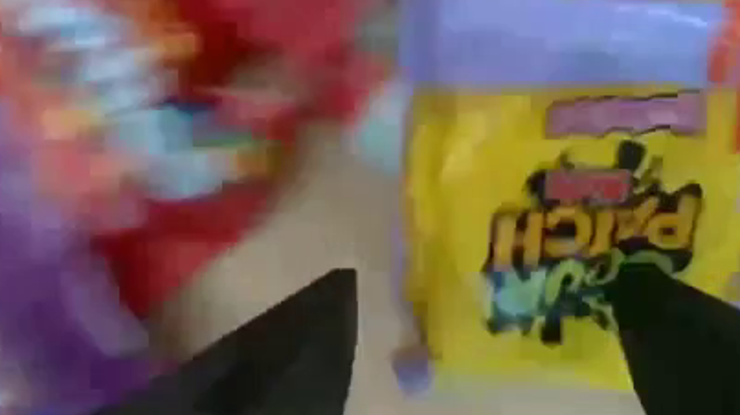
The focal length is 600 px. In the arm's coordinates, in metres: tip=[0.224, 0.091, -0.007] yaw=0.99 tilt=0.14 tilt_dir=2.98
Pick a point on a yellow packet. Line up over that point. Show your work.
Yellow packet: pixel (601, 219)
Where the gripper would land: (499, 294)
Error right in the picture: about 0.017 m
Error up in the picture: about 0.016 m
Picture right, in the arm's axes = (cos(yaw), sin(yaw)) = (cos(0.99), sin(0.99)) = (0.549, 0.836)
Picture up, in the arm's axes = (-sin(yaw), cos(yaw)) = (-0.836, 0.549)
Move = error right * picture right + error up * picture up = 0.017 * (0.549, 0.836) + 0.016 * (-0.836, 0.549) = (-0.004, 0.023) m
New position = tip + move = (0.224, 0.091) + (-0.004, 0.023) = (0.220, 0.114) m
Length of the move = sqrt((-0.004)^2 + 0.023^2) = 0.023 m
Lined up before moving (within 0.02 m)? 0.023 >= 0.02, so no
